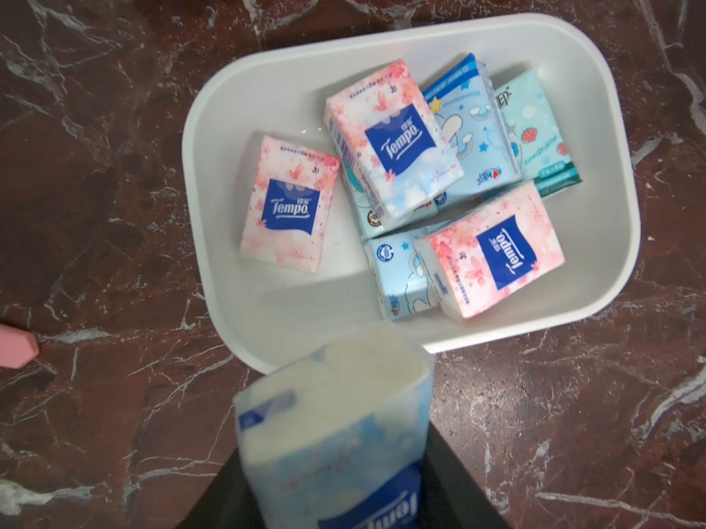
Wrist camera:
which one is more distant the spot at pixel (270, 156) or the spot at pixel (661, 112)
the spot at pixel (661, 112)
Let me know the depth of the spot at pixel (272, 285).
21.4 cm
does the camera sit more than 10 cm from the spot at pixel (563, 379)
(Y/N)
Y
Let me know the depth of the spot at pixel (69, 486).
20.1 cm
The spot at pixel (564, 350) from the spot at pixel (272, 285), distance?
23.2 cm
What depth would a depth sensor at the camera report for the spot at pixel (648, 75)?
25.3 cm
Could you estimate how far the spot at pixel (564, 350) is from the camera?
24.1 cm
